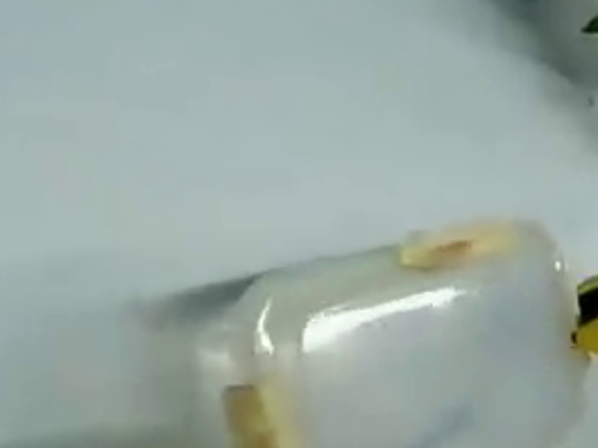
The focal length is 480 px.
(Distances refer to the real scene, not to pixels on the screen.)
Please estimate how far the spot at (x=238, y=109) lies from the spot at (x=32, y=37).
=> 10.4 centimeters.
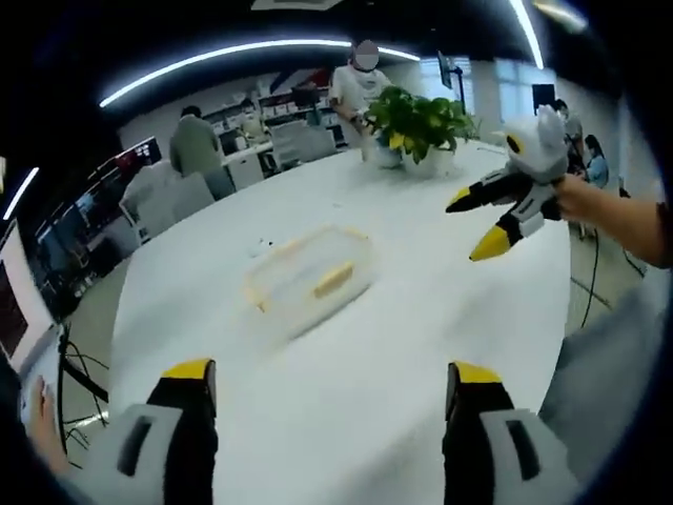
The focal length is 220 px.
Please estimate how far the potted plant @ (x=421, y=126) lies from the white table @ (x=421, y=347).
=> 64.5 centimeters.
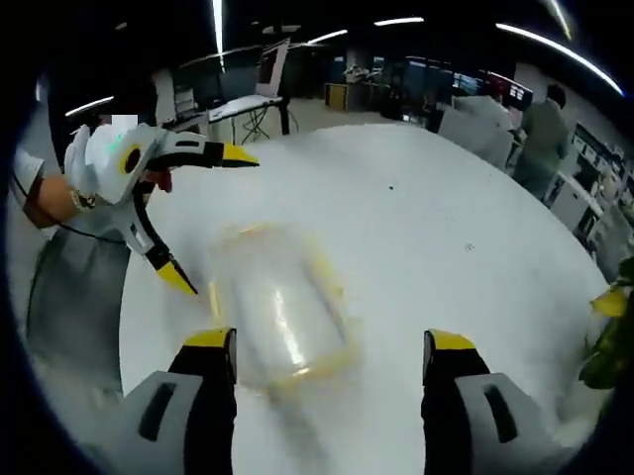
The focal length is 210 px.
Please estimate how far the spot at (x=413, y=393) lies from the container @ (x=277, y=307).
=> 19.3 centimeters.
